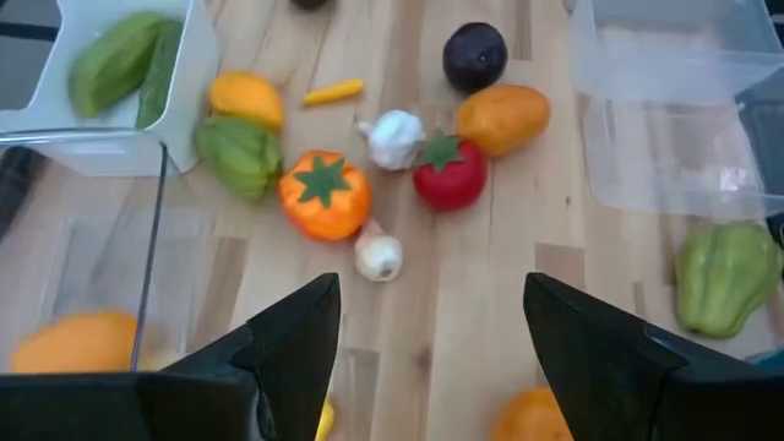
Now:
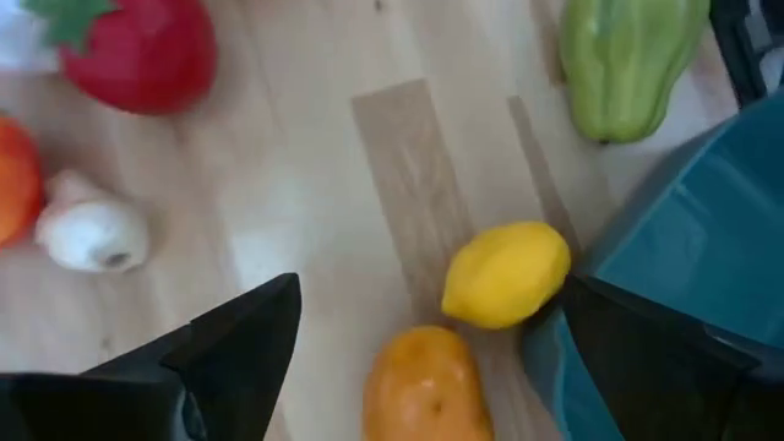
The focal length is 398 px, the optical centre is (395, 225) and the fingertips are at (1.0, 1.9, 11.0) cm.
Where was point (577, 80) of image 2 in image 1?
[684, 285]
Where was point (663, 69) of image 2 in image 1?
[744, 298]
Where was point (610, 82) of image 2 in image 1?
[707, 292]
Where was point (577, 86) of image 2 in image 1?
[684, 288]
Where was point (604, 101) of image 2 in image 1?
[701, 302]
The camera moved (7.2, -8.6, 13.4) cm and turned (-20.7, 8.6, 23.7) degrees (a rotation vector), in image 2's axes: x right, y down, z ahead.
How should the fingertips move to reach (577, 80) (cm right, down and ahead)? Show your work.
Match in image 1: (684, 285)
Lens distortion: small
Without the rotation = (684, 285) rotated by (20.7, -8.6, -23.7) degrees = (587, 37)
Parallax in y = 37 - 80 = -43 px
Pixels from centre = 37 - 225 = -188 px
Depth = (focal length * move down - pixels from centre * move ahead) / parallax = (398 * (-8.6) - (-188) * 13.4) / (-43) = (-3422.8 - (-2519.2)) / (-43) = -903.6 / (-43) = 21.0 cm
Right of the camera = (x - centre x) * depth / focal length = (577 - 395) * 21.0 / 398 = 9.6 cm
Down from the camera = (y - centre y) * depth / focal length = (80 - 225) * 21.0 / 398 = -7.7 cm
From the fingertips = (right, down, depth) - fingertips = (9.6, -7.7, 21.0) - (1.0, 1.9, 11.0) = (8.6, -9.6, 10.0) cm
Between the fingers? no
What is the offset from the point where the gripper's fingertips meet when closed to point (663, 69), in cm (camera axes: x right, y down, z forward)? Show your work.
Match in image 1: (744, 298)
Lens distortion: small
Without the rotation = (744, 298) rotated by (20.7, -8.6, -23.7) degrees = (639, 28)
Parallax in y = 28 - 69 = -41 px
Pixels from centre = 28 - 225 = -197 px
Depth = (focal length * move down - pixels from centre * move ahead) / parallax = (398 * (-8.6) - (-197) * 13.4) / (-41) = (-3422.8 - (-2639.8)) / (-41) = -783 / (-41) = 19.1 cm
Right of the camera: about 13.1 cm
Down from the camera: about -7.6 cm
From the fingertips = (right, down, depth) - fingertips = (13.1, -7.6, 19.1) - (1.0, 1.9, 11.0) = (12.1, -9.5, 8.1) cm
Between the fingers? no
